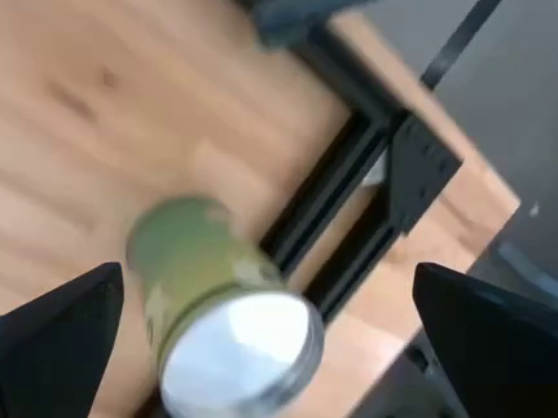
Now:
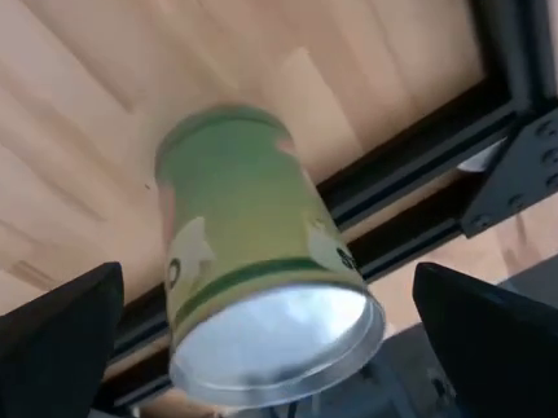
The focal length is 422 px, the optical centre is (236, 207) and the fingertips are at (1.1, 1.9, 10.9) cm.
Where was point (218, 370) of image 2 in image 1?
[209, 398]
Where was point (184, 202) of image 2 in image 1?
[149, 275]
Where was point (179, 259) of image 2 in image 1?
[151, 318]
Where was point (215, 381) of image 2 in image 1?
[210, 405]
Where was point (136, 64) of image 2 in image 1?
[86, 192]
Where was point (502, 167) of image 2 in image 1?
[396, 171]
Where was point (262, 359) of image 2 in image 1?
[242, 376]
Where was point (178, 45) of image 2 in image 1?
[108, 170]
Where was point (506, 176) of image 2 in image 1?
[404, 176]
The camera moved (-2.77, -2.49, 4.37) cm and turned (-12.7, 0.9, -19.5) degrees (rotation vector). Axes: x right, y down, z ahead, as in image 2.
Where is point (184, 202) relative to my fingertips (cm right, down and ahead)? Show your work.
Match in image 1: (149, 275)
Lens distortion: small
With the camera's turn undone = (149, 275) rotated by (12.7, -0.9, 19.5) degrees = (141, 149)
Parallax in y = 149 − 202 = -53 px
Pixels from centre = 149 − 207 = -58 px
Depth = (focal length × move down − pixels from centre × move ahead) ÷ parallax = (422 × (-2.49) − (-58) × 4.37) ÷ (-53) = (-1050.78 − (-253.46)) ÷ (-53) = -797.32 ÷ (-53) = 15.0 cm
Right of the camera = (x − centre x) × depth ÷ focal length = (184 − 236) × 15.0 ÷ 422 = -1.8 cm
Down from the camera = (y − centre y) × depth ÷ focal length = (202 − 207) × 15.0 ÷ 422 = -0.2 cm
From the fingertips = (right, down, depth) − fingertips = (-1.8, -0.2, 15.0) − (1.1, 1.9, 10.9) = (-2.9, -2.1, 4.1) cm
Between the fingers? no
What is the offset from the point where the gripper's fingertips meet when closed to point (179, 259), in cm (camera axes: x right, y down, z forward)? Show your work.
Match in image 1: (151, 318)
Lens distortion: small
With the camera's turn undone = (151, 318) rotated by (12.7, -0.9, 19.5) degrees = (130, 189)
Parallax in y = 189 − 259 = -70 px
Pixels from centre = 189 − 207 = -18 px
Depth = (focal length × move down − pixels from centre × move ahead) ÷ parallax = (422 × (-2.49) − (-18) × 4.37) ÷ (-70) = (-1050.78 − (-78.66)) ÷ (-70) = -972.12 ÷ (-70) = 13.9 cm
Right of the camera = (x − centre x) × depth ÷ focal length = (179 − 236) × 13.9 ÷ 422 = -1.9 cm
Down from the camera = (y − centre y) × depth ÷ focal length = (259 − 207) × 13.9 ÷ 422 = 1.7 cm
From the fingertips = (right, down, depth) − fingertips = (-1.9, 1.7, 13.9) − (1.1, 1.9, 10.9) = (-3.0, -0.2, 3.0) cm
Between the fingers? no
